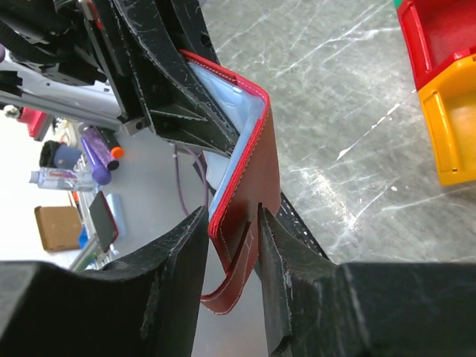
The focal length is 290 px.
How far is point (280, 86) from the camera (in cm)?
52.0
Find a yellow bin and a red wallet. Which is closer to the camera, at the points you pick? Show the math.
Yellow bin: at (448, 97), depth ≈ 35.1 cm
Red wallet: at (253, 185), depth ≈ 15.5 cm
Compare the depths: 15.5 < 35.1
Answer: red wallet
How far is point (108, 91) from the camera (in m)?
0.480
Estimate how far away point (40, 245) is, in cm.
224.8
